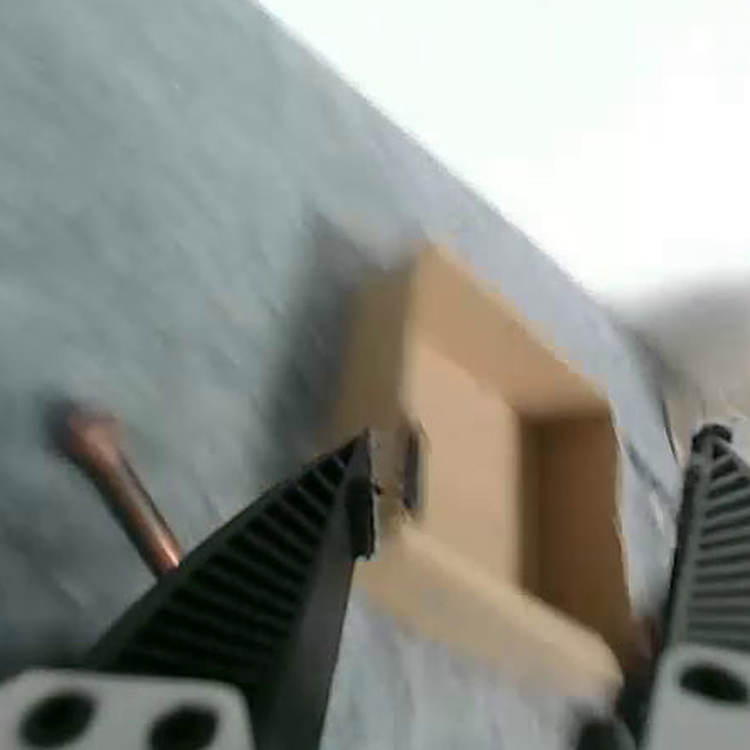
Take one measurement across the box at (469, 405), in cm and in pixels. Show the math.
True span: about 17.9 cm
Endpoints: (453, 258), (500, 666)
Apparent span = sqrt((500 - 453)^2 + (666 - 258)^2) = 411 px
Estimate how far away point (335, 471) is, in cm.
11.9
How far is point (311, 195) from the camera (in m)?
0.367
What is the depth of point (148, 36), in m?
0.327
